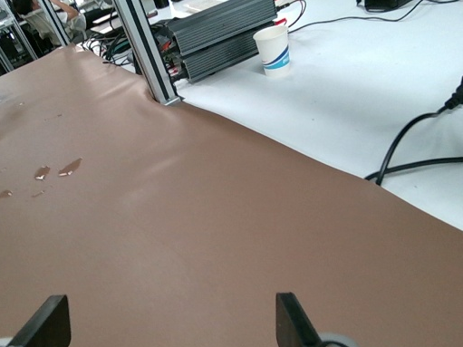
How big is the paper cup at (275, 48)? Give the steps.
Actual size ≈ 10.4 cm
Opposite edges: (268, 26), (285, 76)
Size in the image = √((285 - 268)² + (76 - 26)²) = 53 px
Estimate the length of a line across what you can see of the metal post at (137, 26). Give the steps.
Actual size ≈ 4.5 cm
Opposite edges: (126, 31), (148, 22)
Size in the image = √((148 - 126)² + (31 - 22)²) = 24 px
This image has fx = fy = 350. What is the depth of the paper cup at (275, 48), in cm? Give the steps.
Depth = focal length × actual size / size in the image = 350 × 10.4 / 53 = 68.7 cm
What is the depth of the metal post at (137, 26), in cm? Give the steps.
Depth = focal length × actual size / size in the image = 350 × 4.5 / 24 = 65.6 cm
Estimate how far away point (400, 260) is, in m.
0.316
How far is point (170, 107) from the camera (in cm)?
73.1
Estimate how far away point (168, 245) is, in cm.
42.1
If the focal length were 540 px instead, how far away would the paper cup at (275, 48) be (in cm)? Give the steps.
Depth = focal length × actual size / size in the image = 540 × 10.4 / 53 = 106.0 cm
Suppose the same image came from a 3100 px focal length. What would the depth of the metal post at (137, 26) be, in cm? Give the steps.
Depth = focal length × actual size / size in the image = 3100 × 4.5 / 24 = 581.2 cm
